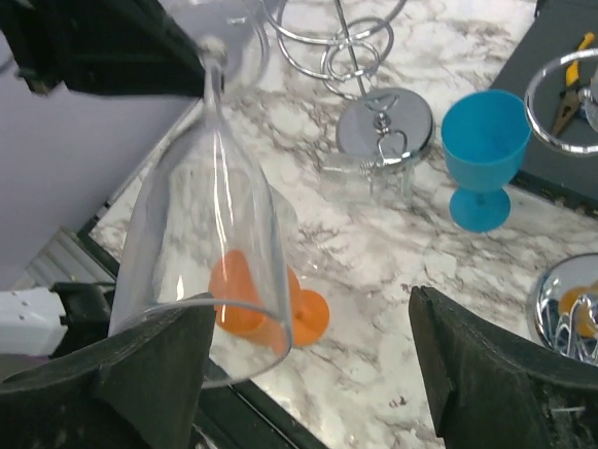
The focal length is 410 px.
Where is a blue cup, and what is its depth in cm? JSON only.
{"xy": [486, 133], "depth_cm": 43.1}
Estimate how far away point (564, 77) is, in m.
0.509
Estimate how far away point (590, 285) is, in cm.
43.7
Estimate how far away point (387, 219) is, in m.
0.553
